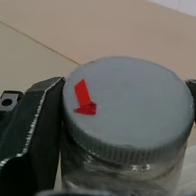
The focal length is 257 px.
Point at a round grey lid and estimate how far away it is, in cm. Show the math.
Position in the image: (130, 96)
Edges: (65, 110), (193, 110)
Size in pixels = 193 − 65 = 128 px
Physical size ≈ 4.1 cm
Distance = focal length × physical size ÷ size in pixels = 257 × 4.1 ÷ 128 = 8.2 cm
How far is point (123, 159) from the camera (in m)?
0.07
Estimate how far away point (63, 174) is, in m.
0.09
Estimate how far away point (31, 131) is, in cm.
6.2
